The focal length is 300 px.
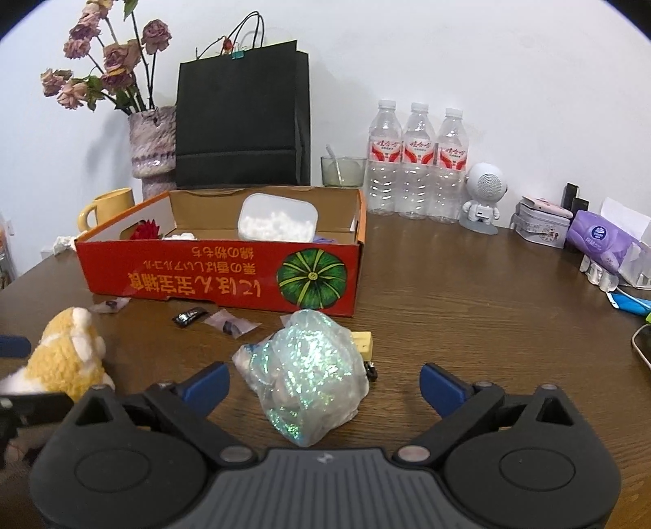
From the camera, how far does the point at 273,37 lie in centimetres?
44.8

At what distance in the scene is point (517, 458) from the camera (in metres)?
0.047

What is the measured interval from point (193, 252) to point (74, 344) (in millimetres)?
134

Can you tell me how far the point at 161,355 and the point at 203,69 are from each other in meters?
0.517

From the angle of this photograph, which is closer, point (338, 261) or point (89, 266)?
point (338, 261)

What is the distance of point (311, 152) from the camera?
22.48 inches

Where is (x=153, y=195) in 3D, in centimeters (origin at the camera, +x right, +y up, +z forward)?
(-37.6, 21.2, 55.5)

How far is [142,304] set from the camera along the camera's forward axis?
0.918 ft

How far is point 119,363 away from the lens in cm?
20.6

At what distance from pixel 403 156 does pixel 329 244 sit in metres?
0.368

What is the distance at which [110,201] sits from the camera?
46.8cm

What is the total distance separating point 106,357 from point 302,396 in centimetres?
19.8

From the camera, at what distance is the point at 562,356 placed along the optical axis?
219mm

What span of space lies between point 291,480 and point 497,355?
0.774 ft

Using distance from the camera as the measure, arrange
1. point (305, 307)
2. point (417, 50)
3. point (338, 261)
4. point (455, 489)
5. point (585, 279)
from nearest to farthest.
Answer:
point (455, 489)
point (338, 261)
point (305, 307)
point (585, 279)
point (417, 50)

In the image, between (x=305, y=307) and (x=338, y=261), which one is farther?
(x=305, y=307)

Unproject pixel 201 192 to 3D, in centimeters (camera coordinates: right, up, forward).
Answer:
(-20.4, 16.5, 44.6)

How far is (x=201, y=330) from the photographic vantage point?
24.9cm

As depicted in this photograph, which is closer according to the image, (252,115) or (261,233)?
(261,233)

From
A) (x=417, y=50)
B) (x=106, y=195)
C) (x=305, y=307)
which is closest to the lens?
(x=305, y=307)

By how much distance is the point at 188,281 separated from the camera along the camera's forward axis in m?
0.267

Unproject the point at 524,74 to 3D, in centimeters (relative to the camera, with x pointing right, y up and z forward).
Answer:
(40.0, 44.1, 38.8)

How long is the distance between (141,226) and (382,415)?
0.375 metres
